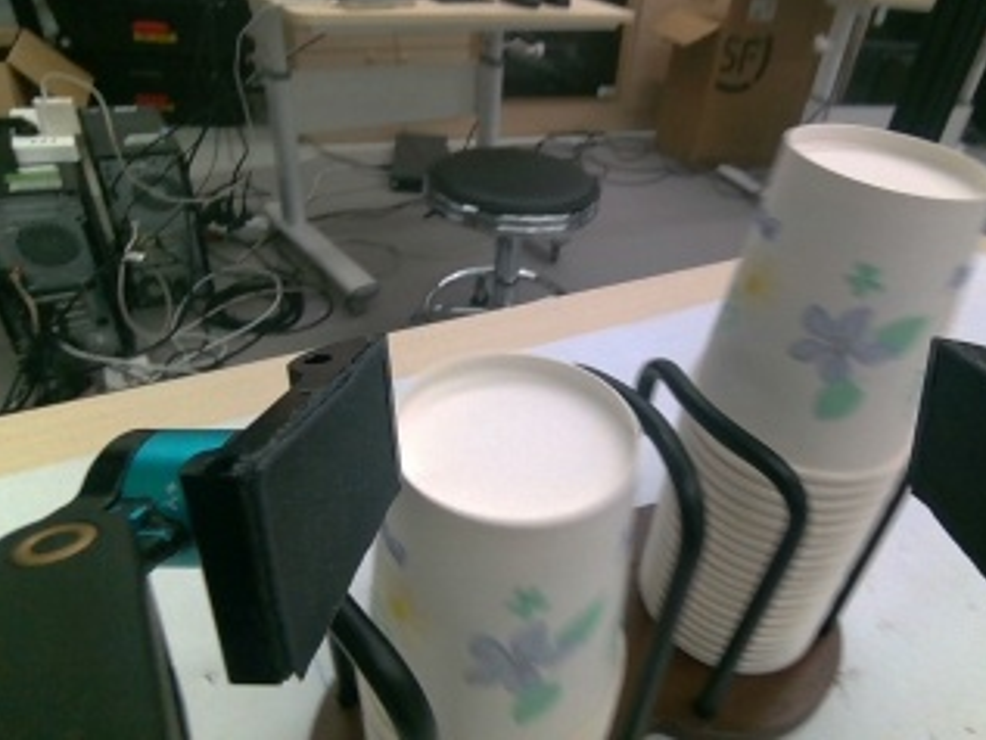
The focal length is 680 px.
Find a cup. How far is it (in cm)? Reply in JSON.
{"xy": [872, 219], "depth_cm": 15.5}
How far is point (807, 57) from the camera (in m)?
2.486
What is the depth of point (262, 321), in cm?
144.8
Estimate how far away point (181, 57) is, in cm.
214.7
